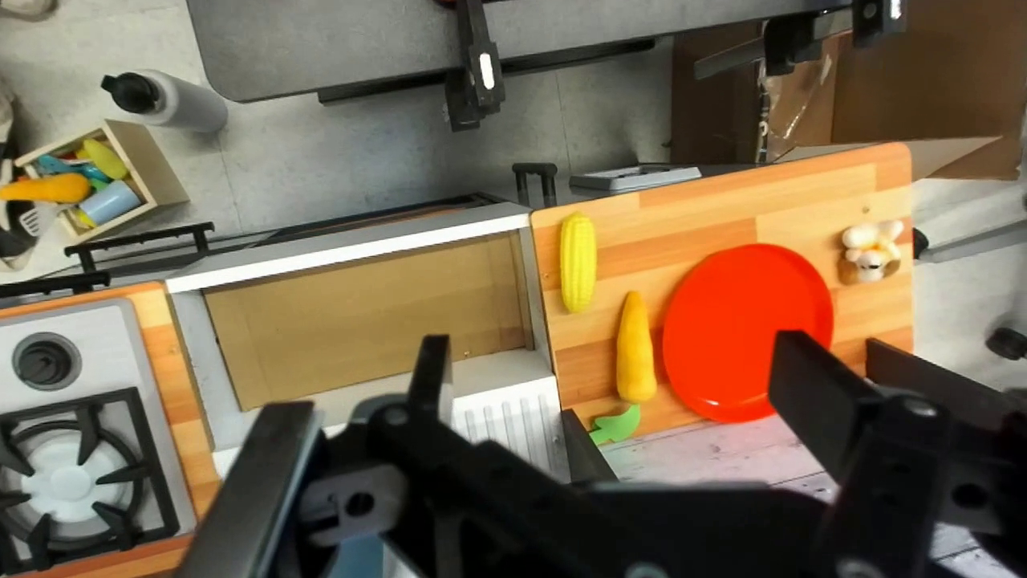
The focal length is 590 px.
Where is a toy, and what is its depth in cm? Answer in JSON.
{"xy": [868, 239], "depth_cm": 58.1}
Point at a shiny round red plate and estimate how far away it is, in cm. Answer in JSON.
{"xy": [750, 294], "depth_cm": 58.9}
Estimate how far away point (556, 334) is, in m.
0.568
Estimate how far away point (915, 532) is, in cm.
7.7
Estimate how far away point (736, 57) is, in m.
0.525
